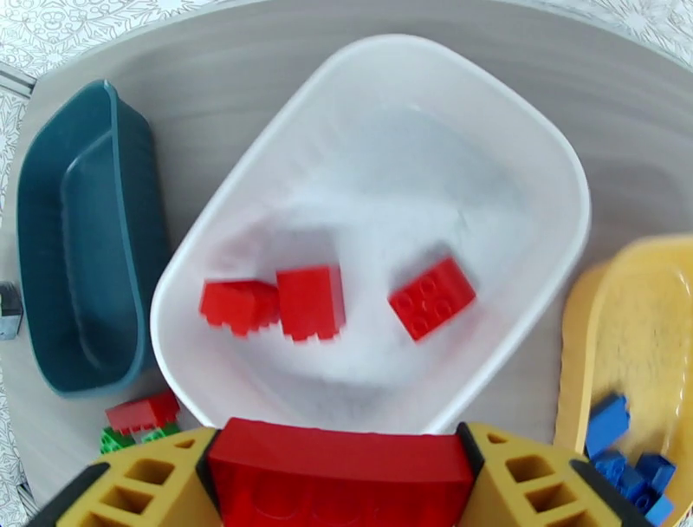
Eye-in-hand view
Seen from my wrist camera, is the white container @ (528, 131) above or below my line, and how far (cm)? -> 7.3 centimetres up
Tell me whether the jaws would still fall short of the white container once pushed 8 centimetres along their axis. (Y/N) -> Y
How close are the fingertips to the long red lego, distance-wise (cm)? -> 2.0 centimetres
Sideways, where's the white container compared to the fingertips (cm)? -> 9.4 centimetres right
